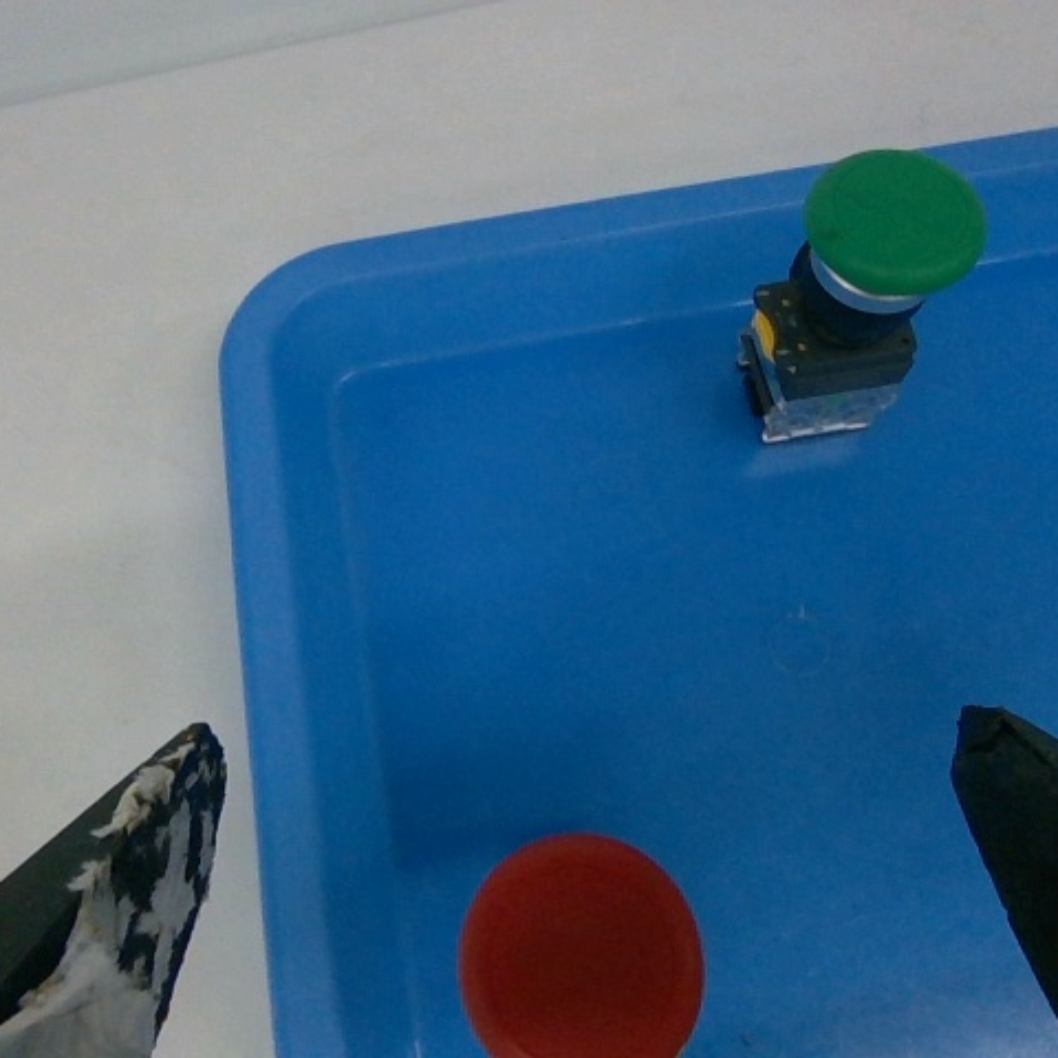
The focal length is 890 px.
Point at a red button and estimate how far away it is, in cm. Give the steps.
Location: (585, 970)
Opposite edges: (461, 945), (702, 945)
Size in the image = 702 - 461 = 241 px
Actual size: about 3.6 cm
Depth = focal length * actual size / size in the image = 890 * 3.6 / 241 = 13.3 cm
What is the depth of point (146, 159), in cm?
29.7
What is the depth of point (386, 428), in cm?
24.9
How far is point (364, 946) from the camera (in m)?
0.19
